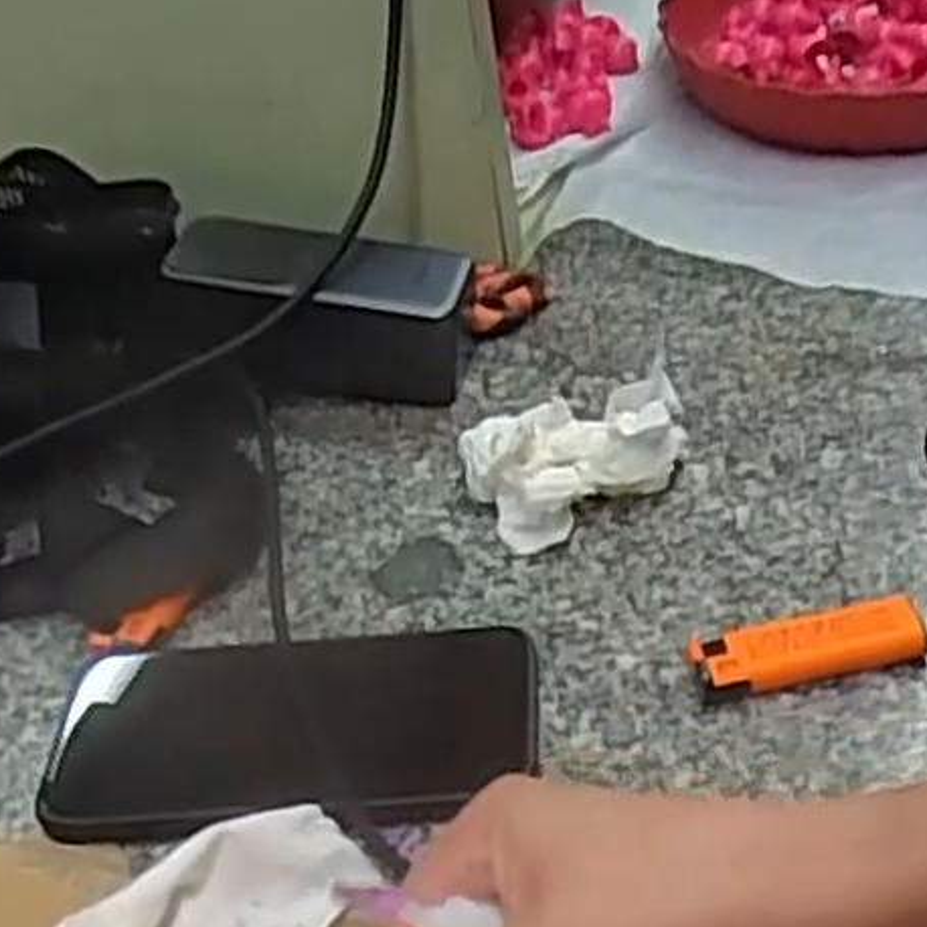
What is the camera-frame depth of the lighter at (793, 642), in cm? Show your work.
Edges: (695, 670), (924, 622)
Actual size across the line of sight ≈ 8.2 cm
Size in pixels = √((924 - 695)² + (670 - 622)²) = 234 px
Focal length ≈ 1390 px
Depth = focal length × actual size / size in pixels = 1390 × 8.2 / 234 = 48.7 cm
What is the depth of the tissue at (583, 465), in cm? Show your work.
Edges: (466, 491), (682, 411)
Actual size across the line of sight ≈ 9.3 cm
Size in pixels = √((682 - 466)² + (491 - 411)²) = 230 px
Depth = focal length × actual size / size in pixels = 1390 × 9.3 / 230 = 56.2 cm
